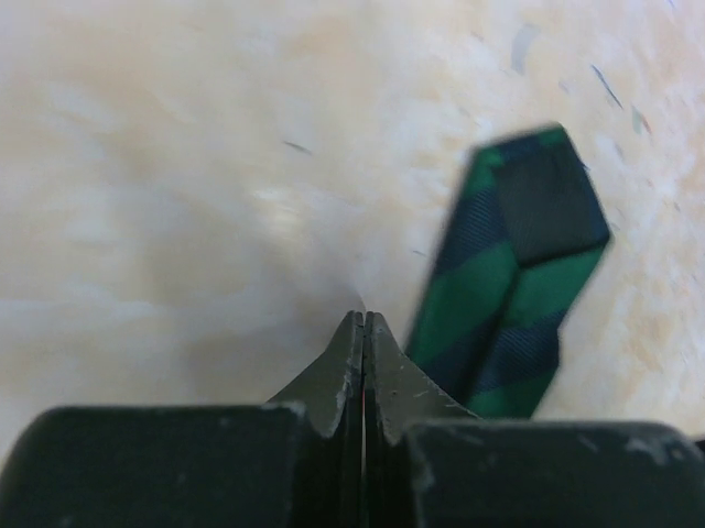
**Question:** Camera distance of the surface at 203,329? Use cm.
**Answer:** 13.3

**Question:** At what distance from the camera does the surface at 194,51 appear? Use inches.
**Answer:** 5.0

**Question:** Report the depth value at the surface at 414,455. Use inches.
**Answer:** 1.4

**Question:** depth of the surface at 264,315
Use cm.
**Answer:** 14.1

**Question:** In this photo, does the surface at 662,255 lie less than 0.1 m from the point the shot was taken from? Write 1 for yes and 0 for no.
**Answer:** 0

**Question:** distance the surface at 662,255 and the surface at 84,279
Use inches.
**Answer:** 9.9

